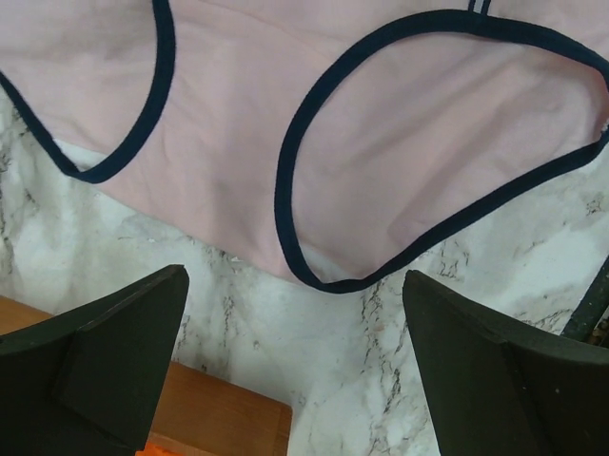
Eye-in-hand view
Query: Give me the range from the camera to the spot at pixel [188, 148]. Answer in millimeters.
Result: Approximately 180 millimeters.
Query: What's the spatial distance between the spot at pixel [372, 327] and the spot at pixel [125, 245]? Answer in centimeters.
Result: roughly 13.9 centimeters
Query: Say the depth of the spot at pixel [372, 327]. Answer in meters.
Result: About 0.200 meters from the camera.
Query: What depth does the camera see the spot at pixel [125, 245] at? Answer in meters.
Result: I'd say 0.197 meters.
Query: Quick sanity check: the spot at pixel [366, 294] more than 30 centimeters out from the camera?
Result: No
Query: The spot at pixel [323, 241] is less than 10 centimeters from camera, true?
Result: No
